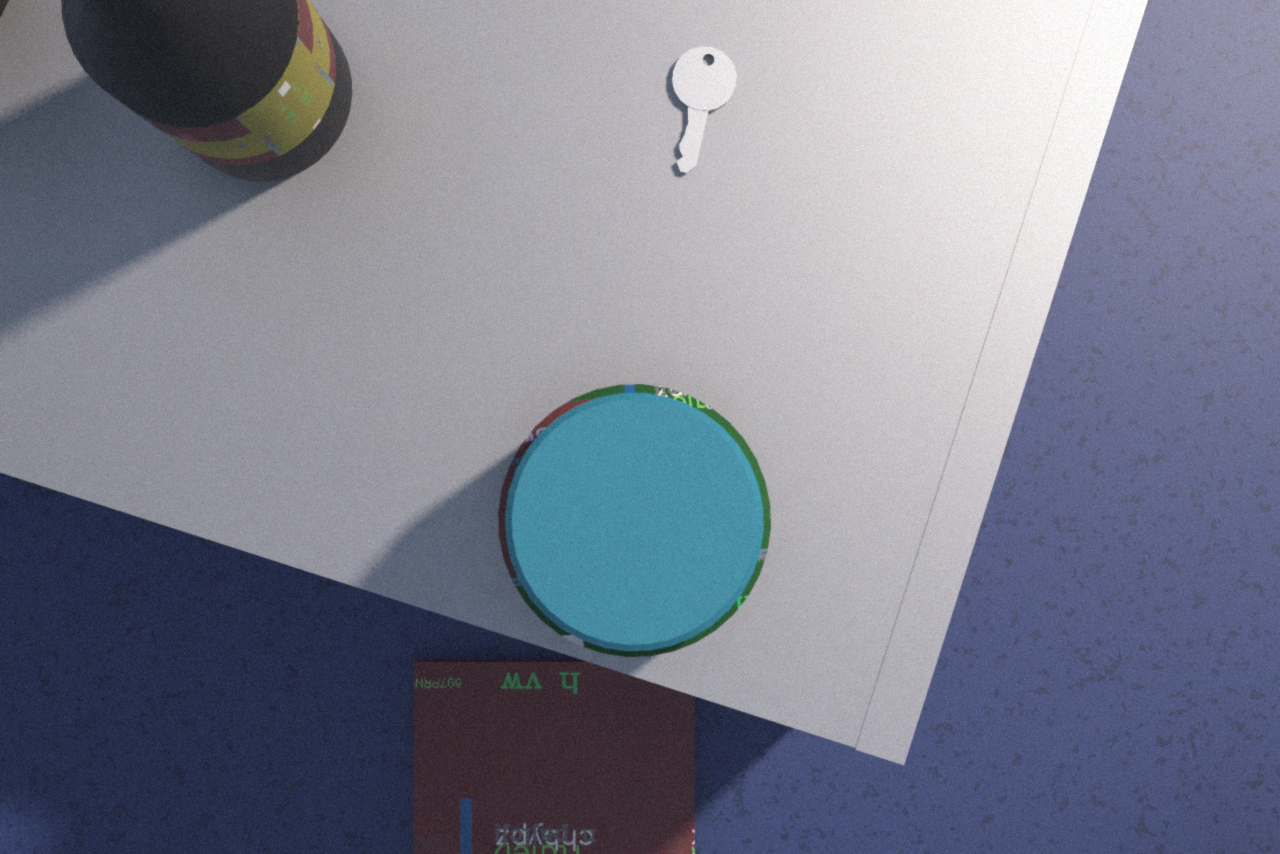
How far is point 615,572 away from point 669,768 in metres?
0.353

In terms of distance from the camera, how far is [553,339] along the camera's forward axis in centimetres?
73.1

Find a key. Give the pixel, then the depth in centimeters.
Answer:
[700,95], 72.9 centimeters

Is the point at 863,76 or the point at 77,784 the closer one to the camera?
the point at 863,76

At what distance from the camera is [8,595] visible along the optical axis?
0.985 meters

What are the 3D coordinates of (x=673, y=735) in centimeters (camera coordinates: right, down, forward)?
(1.5, 13.4, 97.0)

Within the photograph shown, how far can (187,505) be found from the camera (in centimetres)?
73.0

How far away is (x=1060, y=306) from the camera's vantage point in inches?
38.87

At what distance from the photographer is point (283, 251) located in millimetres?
731

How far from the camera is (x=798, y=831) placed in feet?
3.224

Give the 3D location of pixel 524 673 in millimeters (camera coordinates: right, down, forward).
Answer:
(-50, 107, 971)

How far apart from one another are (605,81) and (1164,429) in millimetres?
370

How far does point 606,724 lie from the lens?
0.970m

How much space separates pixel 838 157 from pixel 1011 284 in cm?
7.0

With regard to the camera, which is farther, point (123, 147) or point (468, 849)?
point (468, 849)

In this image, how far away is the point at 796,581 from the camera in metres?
0.729

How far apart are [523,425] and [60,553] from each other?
0.340m
